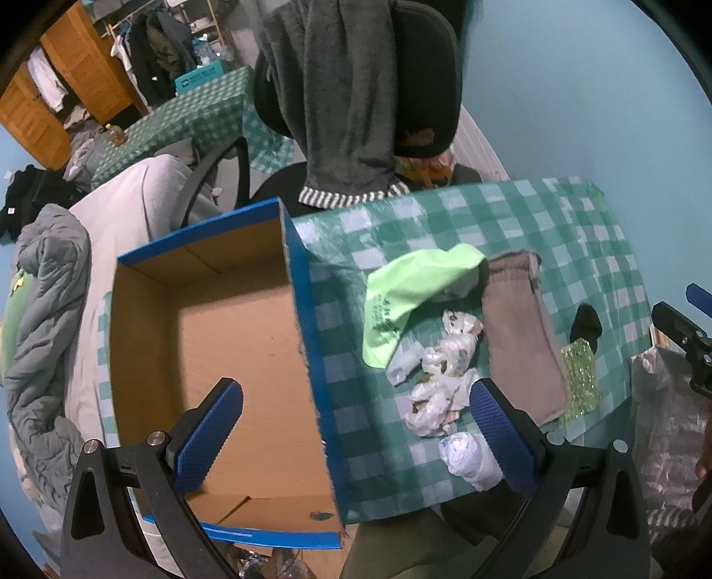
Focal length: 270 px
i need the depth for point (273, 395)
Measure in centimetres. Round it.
It's roughly 29 centimetres from the lens.
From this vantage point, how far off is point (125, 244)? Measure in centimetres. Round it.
Maybe 67 centimetres.
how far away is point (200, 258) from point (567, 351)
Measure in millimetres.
About 460 millimetres.
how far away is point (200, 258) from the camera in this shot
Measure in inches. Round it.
Depth: 11 inches.
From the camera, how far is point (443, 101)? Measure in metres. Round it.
It's about 0.38 metres away.
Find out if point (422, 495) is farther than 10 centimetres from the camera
Yes
